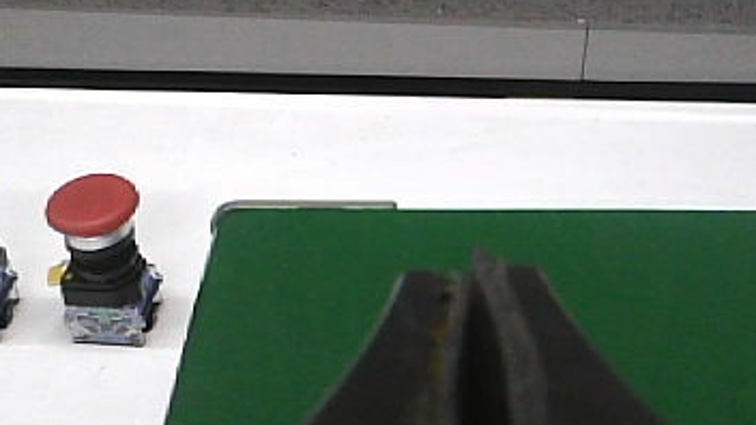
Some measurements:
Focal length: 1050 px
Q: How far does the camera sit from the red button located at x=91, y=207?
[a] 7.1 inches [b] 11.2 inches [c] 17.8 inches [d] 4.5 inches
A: [c]
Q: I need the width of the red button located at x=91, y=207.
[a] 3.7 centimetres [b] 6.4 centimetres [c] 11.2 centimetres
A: [a]
